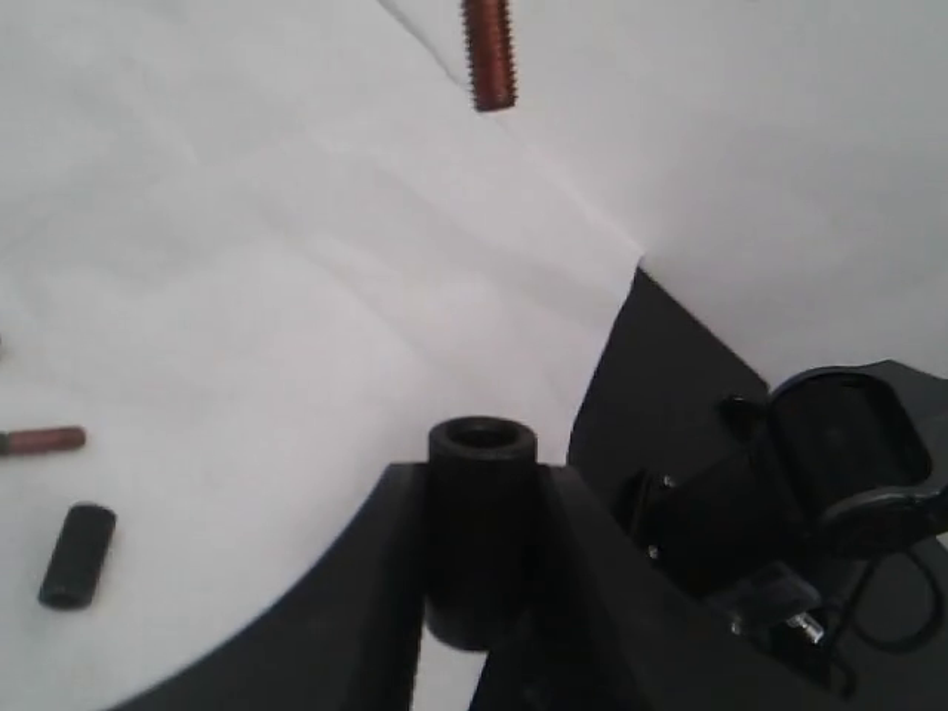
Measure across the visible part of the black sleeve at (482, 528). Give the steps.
Actual size ≈ 3.4 cm
Opposite edges: (482, 416), (482, 651)
Size in pixels = 651 − 416 = 235 px
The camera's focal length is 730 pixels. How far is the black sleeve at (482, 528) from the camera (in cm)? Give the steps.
Depth = focal length × actual size ÷ size in pixels = 730 × 3.4 ÷ 235 = 10.6 cm
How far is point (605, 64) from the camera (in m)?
0.628
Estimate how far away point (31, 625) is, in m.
0.256
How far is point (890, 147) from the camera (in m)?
0.565
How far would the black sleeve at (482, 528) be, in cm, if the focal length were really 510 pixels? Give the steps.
Depth = focal length × actual size ÷ size in pixels = 510 × 3.4 ÷ 235 = 7.4 cm
